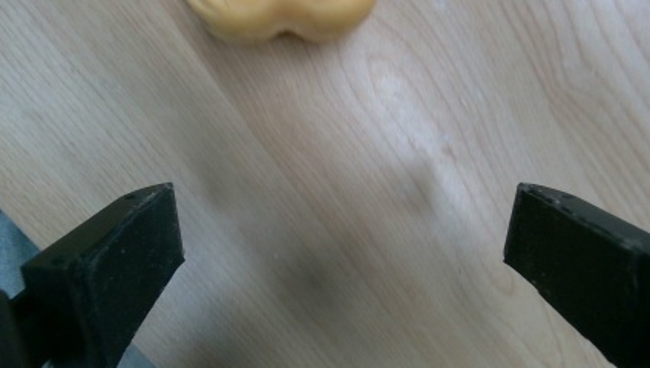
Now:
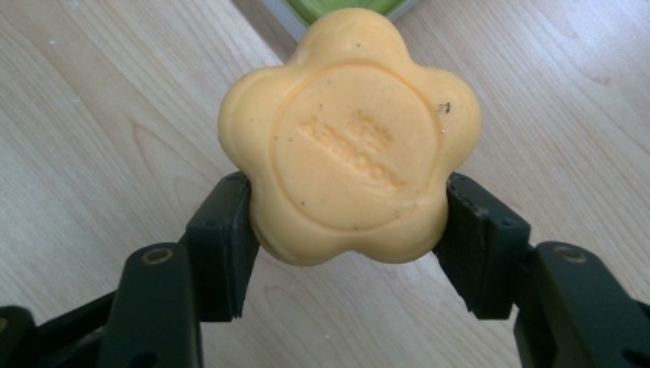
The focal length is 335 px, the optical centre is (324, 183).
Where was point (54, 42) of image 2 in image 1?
out of view
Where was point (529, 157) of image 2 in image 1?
out of view
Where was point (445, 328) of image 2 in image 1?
[603, 143]
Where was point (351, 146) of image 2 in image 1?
out of view
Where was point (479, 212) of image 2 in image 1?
on the gripper
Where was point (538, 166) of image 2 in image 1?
out of view
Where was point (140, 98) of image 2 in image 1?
out of view
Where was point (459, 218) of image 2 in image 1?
on the gripper
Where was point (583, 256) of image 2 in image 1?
on the gripper
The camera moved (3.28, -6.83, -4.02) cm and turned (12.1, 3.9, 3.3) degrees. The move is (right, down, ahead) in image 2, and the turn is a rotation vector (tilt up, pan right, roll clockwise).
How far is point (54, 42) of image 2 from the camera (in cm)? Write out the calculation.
Match in image 1: out of view, so can't triangulate
Depth ≈ 14.9 cm
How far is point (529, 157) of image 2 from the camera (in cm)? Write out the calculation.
Match in image 1: out of view, so can't triangulate
Depth ≈ 18.3 cm
